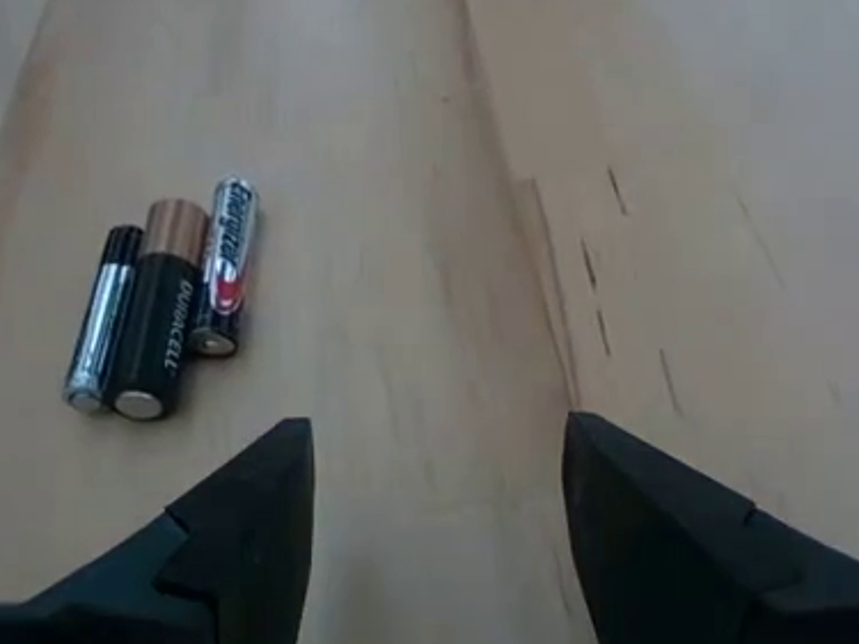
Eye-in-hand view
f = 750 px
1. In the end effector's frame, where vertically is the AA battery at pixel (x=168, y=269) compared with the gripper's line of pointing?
1.2 centimetres up.
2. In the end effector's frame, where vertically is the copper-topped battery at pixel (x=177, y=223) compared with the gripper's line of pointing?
1.9 centimetres up.
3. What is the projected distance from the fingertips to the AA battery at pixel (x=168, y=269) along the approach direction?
5.0 centimetres.
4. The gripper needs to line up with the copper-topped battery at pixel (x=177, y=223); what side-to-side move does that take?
4.9 centimetres to the left.
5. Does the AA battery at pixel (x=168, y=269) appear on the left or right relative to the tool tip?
Left.
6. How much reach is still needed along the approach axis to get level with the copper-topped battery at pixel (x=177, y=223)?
6.1 centimetres.
